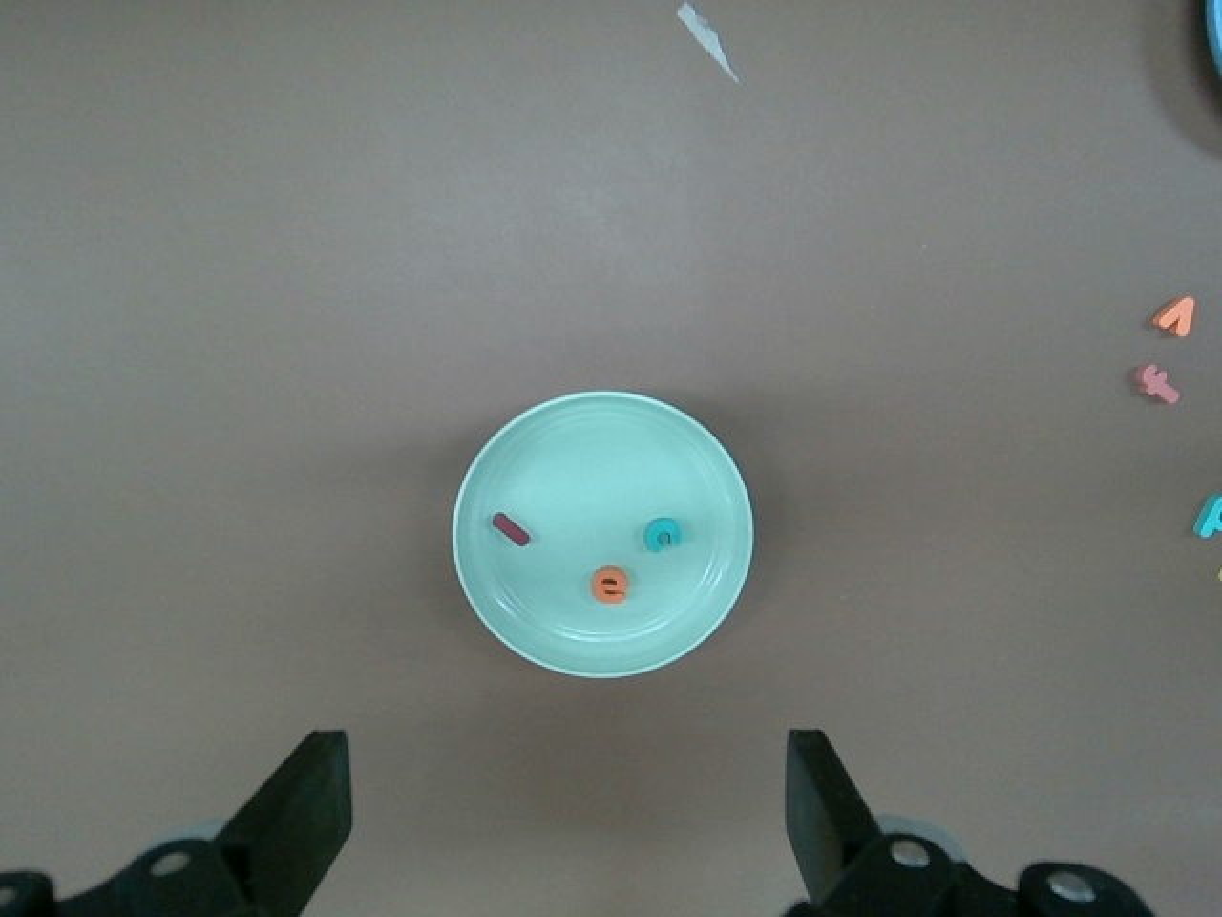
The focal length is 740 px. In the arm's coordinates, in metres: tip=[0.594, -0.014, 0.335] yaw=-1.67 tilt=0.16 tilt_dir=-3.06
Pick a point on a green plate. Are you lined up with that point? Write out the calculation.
Green plate: pixel (592, 467)
Going straight down, the gripper lands at: (586, 435)
Error right in the picture: about 0.004 m
Error up in the picture: about -0.022 m
Picture right, in the arm's axes = (cos(yaw), sin(yaw)) = (cos(-1.67), sin(-1.67)) = (-0.099, -0.995)
Picture up, in the arm's axes = (-sin(yaw), cos(yaw)) = (0.995, -0.099)
Move = error right * picture right + error up * picture up = 0.004 * (-0.099, -0.995) + (-0.022) * (0.995, -0.099) = (-0.022, -0.002) m
New position = tip + move = (0.594, -0.014) + (-0.022, -0.002) = (0.572, -0.016) m
Distance to move = sqrt((-0.022)^2 + (-0.002)^2) = 0.022 m
Lined up (within 0.02 m)? 0.022 >= 0.02, so no
